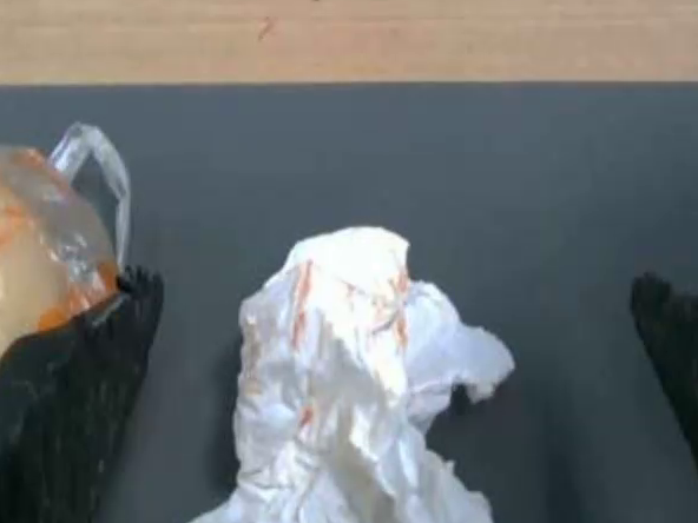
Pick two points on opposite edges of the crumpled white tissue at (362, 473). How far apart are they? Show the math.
Real size ≈ 5.0 cm
Edge pixels: (234, 431), (492, 517)
Size in pixels = √((492 − 234)² + (517 − 431)²) = 272 px
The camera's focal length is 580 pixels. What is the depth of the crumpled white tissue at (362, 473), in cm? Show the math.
Distance = focal length × real size / size in pixels = 580 × 5.0 / 272 = 10.7 cm
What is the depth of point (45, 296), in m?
0.107
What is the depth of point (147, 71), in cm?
21.3
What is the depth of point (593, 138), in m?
0.199
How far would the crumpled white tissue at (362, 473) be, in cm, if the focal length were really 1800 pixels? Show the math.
Distance = focal length × real size / size in pixels = 1800 × 5.0 / 272 = 33.1 cm
